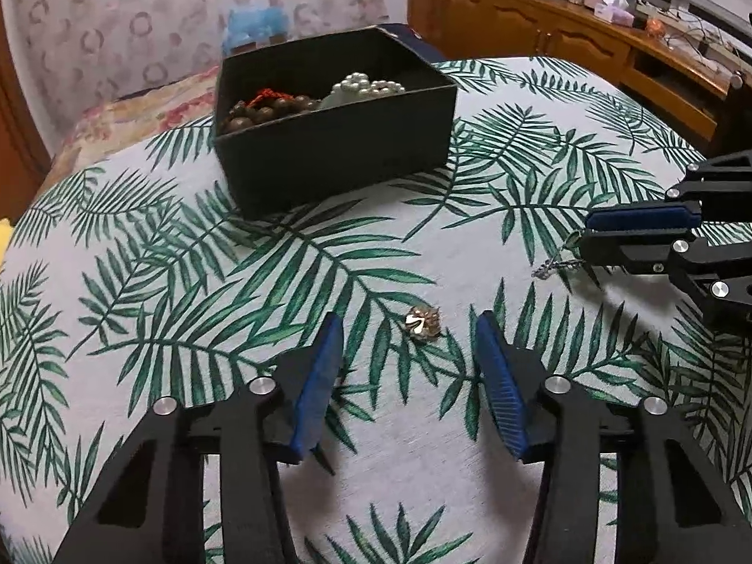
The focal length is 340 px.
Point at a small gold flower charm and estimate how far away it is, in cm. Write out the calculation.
Location: (421, 321)
Endpoints: (404, 323), (439, 323)
Size in the image = 439 - 404 = 35 px
Real size: about 1.5 cm
Distance from the camera = focal length * real size / size in the image = 340 * 1.5 / 35 = 14.6 cm
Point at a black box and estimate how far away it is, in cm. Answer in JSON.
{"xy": [294, 160], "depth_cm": 16.1}
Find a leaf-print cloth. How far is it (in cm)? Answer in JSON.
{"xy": [137, 291], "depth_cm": 14.1}
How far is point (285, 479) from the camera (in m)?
0.096
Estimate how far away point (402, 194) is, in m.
0.194
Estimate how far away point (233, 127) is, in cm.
14.8
